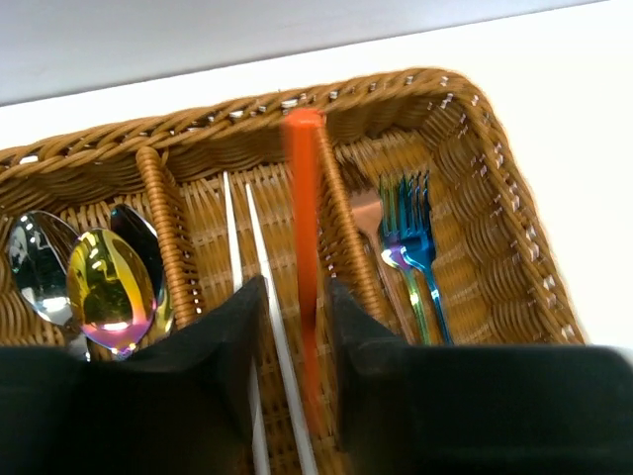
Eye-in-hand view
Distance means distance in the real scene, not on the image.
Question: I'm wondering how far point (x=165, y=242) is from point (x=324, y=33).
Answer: Just about 184 mm.

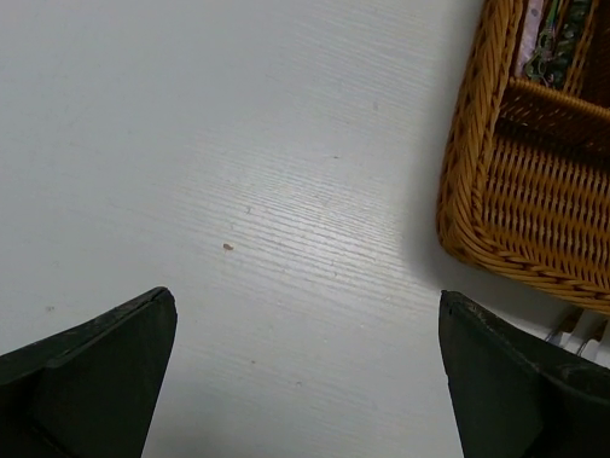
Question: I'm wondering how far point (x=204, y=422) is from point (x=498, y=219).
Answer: Just about 249 mm.

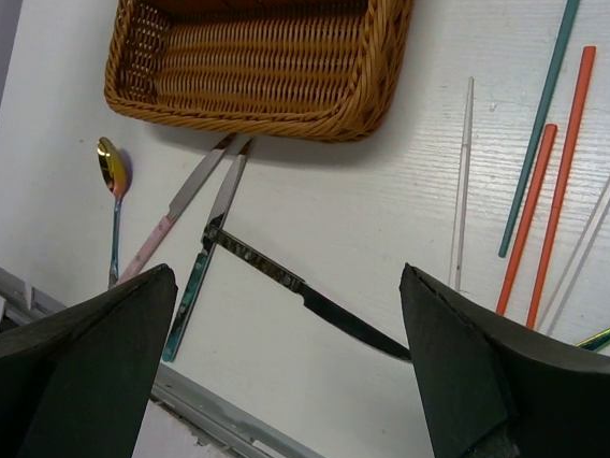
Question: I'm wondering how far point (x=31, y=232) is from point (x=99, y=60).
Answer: Just about 258 mm.

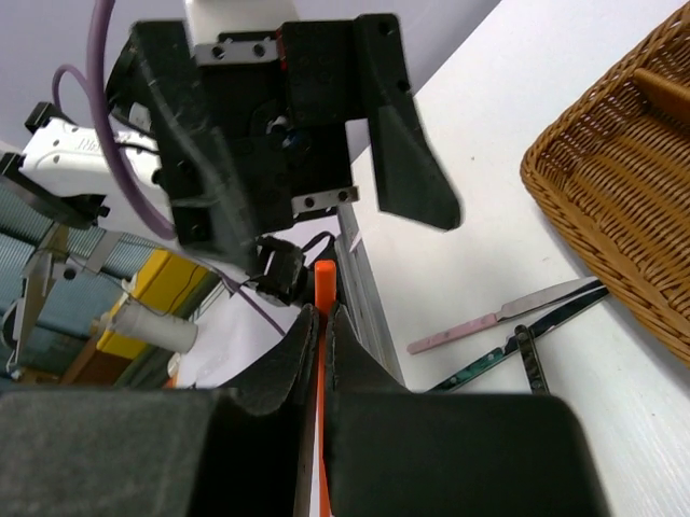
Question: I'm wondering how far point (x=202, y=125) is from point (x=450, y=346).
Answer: Just about 364 mm.

